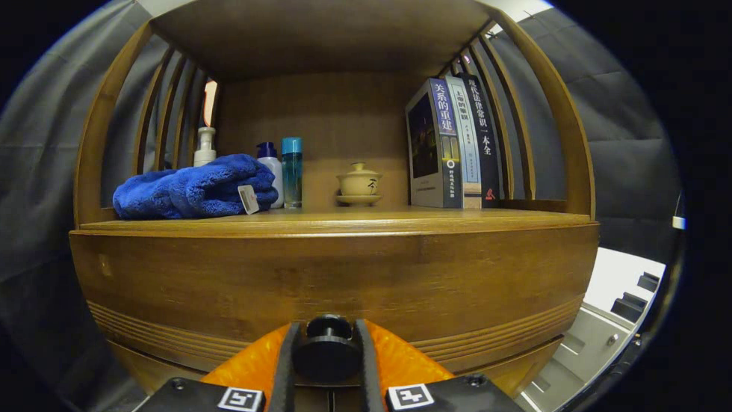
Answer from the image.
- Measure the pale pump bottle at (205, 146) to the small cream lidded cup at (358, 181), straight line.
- 307 millimeters
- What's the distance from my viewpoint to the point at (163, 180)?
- 178 millimeters
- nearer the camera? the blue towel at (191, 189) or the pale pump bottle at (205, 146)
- the blue towel
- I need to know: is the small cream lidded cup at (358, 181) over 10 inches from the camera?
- yes
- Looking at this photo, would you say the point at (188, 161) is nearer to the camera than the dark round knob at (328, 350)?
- no
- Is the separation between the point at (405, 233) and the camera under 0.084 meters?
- no
